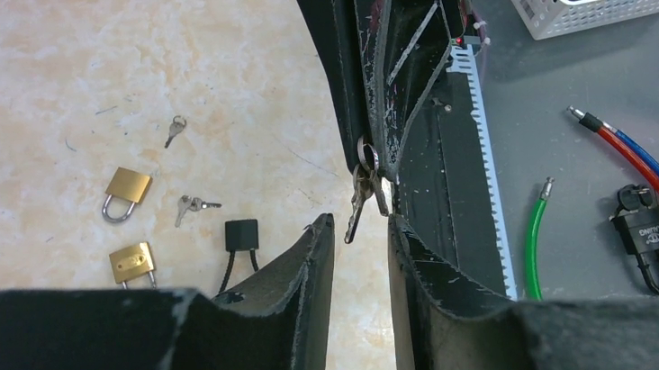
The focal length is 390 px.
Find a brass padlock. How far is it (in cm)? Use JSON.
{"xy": [130, 184], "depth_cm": 41.1}
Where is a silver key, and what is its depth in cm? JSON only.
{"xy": [180, 122], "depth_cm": 45.4}
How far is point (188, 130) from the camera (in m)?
0.45
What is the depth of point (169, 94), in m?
0.47
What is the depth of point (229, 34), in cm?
50.6
